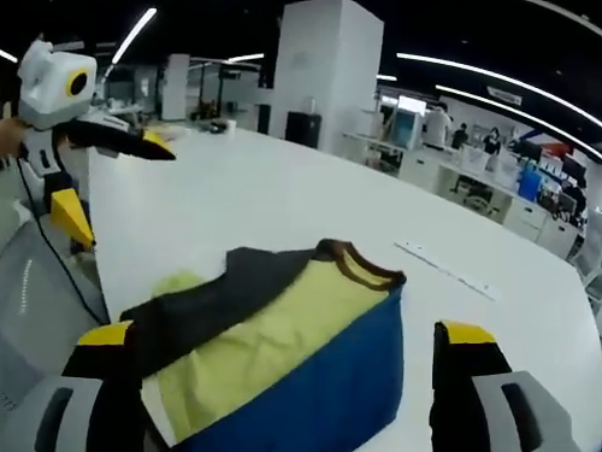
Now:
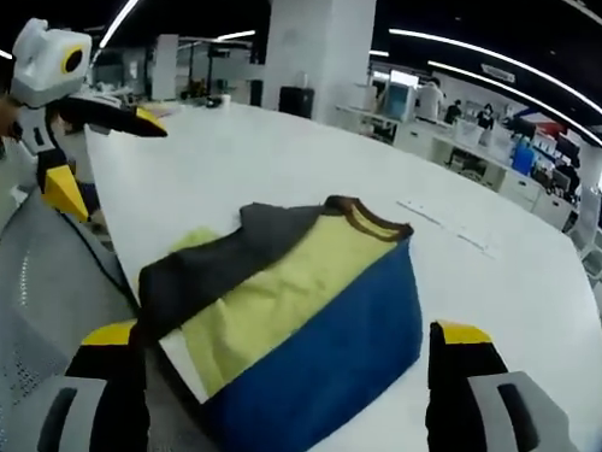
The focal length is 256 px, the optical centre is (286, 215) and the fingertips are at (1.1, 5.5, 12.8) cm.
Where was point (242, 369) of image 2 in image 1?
[211, 421]
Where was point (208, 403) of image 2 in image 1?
[176, 447]
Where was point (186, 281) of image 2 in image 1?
[164, 328]
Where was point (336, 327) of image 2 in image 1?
[311, 385]
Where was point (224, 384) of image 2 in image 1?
[192, 433]
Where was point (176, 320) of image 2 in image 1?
[152, 366]
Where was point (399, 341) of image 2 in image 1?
[377, 401]
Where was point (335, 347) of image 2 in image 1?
[307, 406]
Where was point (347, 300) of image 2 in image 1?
[329, 355]
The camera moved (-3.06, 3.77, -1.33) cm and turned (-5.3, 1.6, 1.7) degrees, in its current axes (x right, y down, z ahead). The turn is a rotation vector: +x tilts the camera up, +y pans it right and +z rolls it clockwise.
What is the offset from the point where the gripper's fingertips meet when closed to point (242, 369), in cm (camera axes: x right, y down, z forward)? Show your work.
Same point in image 1: (211, 421)
Lens distortion: too large to triangulate
Estimated depth ≈ 19.6 cm
Right of the camera ≈ -3.9 cm
Down from the camera ≈ 13.8 cm
Offset = (right, down, depth) - fingertips = (-3.9, 13.8, 19.6) - (1.1, 5.5, 12.8) = (-5.0, 8.3, 6.8) cm
If I closed now, would that point be between the fingertips? no
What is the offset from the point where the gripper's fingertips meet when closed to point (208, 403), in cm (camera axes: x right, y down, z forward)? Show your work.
Same point in image 1: (176, 447)
Lens distortion: too large to triangulate
Estimated depth ≈ 17.4 cm
Right of the camera ≈ -6.9 cm
Down from the camera ≈ 16.7 cm
Offset = (right, down, depth) - fingertips = (-6.9, 16.7, 17.4) - (1.1, 5.5, 12.8) = (-8.0, 11.2, 4.6) cm
If I closed now, would that point be between the fingertips? no
